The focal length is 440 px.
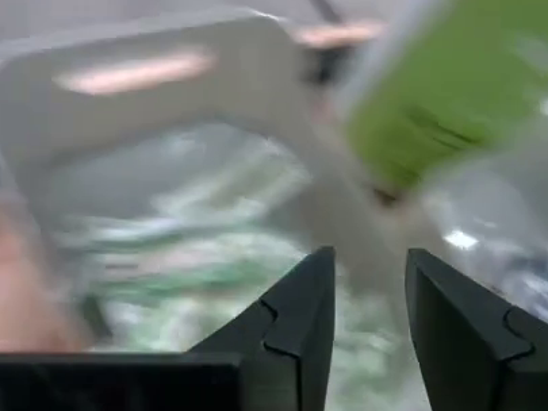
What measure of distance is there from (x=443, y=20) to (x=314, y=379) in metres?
0.19

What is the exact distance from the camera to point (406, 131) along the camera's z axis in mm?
241

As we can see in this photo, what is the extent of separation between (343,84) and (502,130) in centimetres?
11.0

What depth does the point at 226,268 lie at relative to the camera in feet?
0.65

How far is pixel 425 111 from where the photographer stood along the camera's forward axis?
224mm

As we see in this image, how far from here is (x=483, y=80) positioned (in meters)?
0.19

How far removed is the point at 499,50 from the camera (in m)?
0.18

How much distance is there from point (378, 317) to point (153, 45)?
6.40 inches

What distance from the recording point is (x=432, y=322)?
8.4 cm

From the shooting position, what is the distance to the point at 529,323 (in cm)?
6.3

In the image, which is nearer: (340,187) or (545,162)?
(340,187)

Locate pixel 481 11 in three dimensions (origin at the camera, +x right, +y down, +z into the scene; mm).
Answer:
(90, -85, 178)

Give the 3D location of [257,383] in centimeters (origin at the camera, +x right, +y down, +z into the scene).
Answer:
(-0.1, 1.5, 3.7)

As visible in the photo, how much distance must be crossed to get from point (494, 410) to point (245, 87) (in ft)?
0.67

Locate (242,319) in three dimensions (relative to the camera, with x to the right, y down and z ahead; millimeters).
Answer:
(-5, 18, 71)

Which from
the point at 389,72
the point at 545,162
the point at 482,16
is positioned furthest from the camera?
the point at 545,162

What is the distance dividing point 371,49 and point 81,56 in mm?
155

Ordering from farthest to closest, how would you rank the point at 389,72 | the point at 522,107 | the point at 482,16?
the point at 389,72 → the point at 522,107 → the point at 482,16

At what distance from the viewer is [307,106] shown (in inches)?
8.79

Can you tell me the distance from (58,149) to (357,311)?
15.7 centimetres

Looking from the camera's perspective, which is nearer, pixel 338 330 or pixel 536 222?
pixel 338 330

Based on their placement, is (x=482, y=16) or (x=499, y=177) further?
(x=499, y=177)

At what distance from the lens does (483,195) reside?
0.32m
